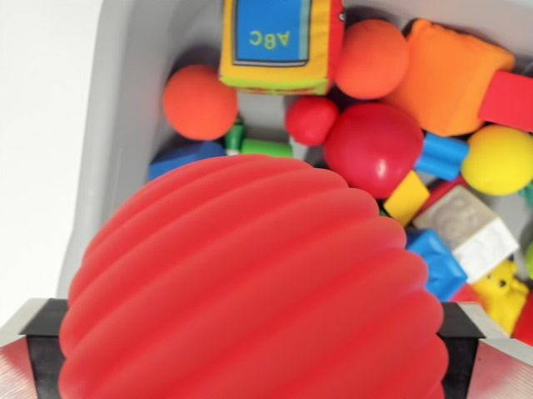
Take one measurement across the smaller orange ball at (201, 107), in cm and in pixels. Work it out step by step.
Physical size: about 6.0 cm
Opposite edges: (170, 78), (227, 130)
Apparent size = sqrt((227 - 170)^2 + (130 - 78)^2) = 77 px
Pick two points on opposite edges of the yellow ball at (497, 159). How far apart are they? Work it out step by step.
Physical size: about 6.0 cm
Opposite edges: (497, 125), (497, 194)
Apparent size = 194 - 125 = 69 px
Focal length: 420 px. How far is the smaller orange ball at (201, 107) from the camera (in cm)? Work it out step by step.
Distance = focal length * physical size / apparent size = 420 * 6.0 / 77 = 32.7 cm
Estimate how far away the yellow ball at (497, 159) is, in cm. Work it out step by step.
Distance = focal length * physical size / apparent size = 420 * 6.0 / 69 = 36.5 cm
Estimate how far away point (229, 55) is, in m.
0.289
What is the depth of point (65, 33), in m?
0.367
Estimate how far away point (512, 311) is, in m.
0.419
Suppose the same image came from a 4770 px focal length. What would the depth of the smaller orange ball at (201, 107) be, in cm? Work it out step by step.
Distance = focal length * physical size / apparent size = 4770 * 6.0 / 77 = 371.7 cm
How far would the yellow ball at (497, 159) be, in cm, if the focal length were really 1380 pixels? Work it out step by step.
Distance = focal length * physical size / apparent size = 1380 * 6.0 / 69 = 120.0 cm
